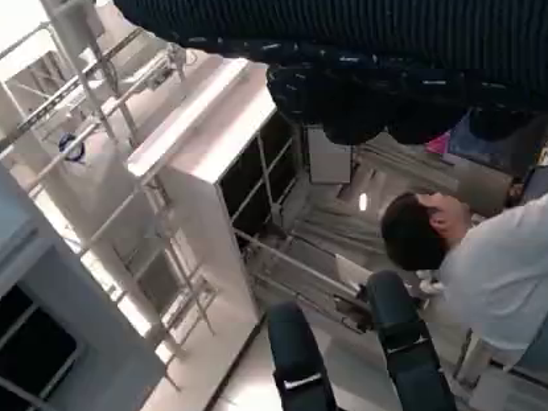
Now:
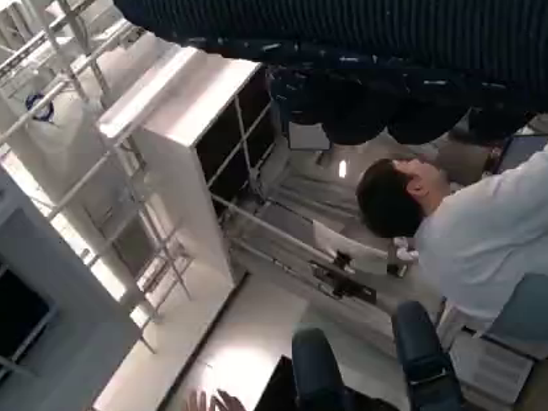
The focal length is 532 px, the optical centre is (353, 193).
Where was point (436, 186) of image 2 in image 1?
[459, 219]
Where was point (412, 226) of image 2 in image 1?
[436, 259]
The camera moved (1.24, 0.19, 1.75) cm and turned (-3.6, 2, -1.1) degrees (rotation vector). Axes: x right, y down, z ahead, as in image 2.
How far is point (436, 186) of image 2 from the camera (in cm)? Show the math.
Match in image 1: (459, 219)
Lens distortion: small
Corrected for the turn = (459, 219) rotated by (3.6, -2, 1.1) degrees = (440, 187)
Disparity in x = 440 − 436 = 4 px, too small to triangulate
Depth ≈ 113.3 cm
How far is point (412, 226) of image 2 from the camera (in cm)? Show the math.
Match in image 1: (436, 259)
Lens distortion: small
Corrected for the turn = (436, 259) rotated by (3.6, -2, 1.1) degrees = (416, 226)
Disparity in x = 416 − 412 = 4 px, too small to triangulate
Depth ≈ 116.9 cm
